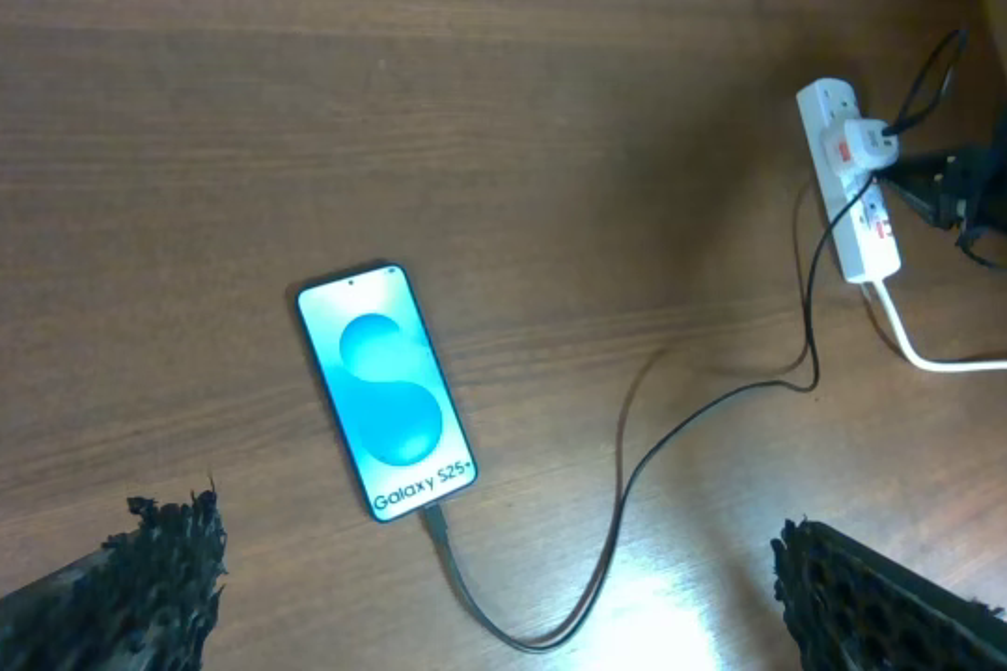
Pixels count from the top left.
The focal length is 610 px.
Question: If the arm reached for the image centre instead of the white adapter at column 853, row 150, which way would it need to shift to reach the white adapter, right or left? Format: JSON
Answer: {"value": "right"}

Question: Dragging the mouse pointer from the white adapter to the phone in this image, which way would it move, left or right? Format: JSON
Answer: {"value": "left"}

